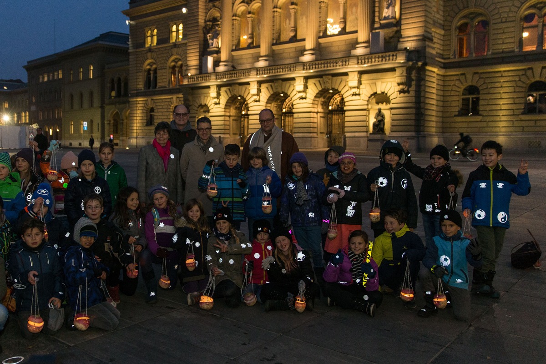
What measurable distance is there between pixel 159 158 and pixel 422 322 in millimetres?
4052

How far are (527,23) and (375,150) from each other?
42.2ft

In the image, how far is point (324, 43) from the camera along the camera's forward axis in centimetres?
3756

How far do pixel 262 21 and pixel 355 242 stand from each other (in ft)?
123

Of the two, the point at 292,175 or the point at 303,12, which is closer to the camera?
the point at 292,175

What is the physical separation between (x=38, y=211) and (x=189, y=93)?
1647 inches

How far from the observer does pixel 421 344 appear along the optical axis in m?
4.23

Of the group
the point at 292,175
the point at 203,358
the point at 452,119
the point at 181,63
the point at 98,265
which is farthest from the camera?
the point at 181,63

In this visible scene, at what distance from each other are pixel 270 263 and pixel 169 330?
1442 millimetres

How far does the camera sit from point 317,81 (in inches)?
1457

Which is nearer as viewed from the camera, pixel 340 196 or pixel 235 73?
pixel 340 196

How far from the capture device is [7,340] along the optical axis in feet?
14.2

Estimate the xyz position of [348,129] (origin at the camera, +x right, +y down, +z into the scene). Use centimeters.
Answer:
(570, -394, 3606)

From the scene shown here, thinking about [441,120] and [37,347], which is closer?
[37,347]

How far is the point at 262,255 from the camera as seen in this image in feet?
18.6

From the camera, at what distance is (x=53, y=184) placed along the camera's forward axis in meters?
8.56

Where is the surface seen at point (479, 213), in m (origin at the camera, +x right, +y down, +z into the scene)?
(2.53, 0.38, 5.84)

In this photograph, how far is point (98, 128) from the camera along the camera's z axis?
62.8 m

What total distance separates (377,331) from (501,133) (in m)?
32.2

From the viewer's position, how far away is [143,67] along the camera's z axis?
173 ft

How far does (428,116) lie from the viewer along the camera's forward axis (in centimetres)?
3359

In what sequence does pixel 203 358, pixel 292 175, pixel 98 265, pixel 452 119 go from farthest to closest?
pixel 452 119
pixel 292 175
pixel 98 265
pixel 203 358

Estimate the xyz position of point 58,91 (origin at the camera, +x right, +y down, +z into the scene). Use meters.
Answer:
(-32.98, -13.89, 73.31)
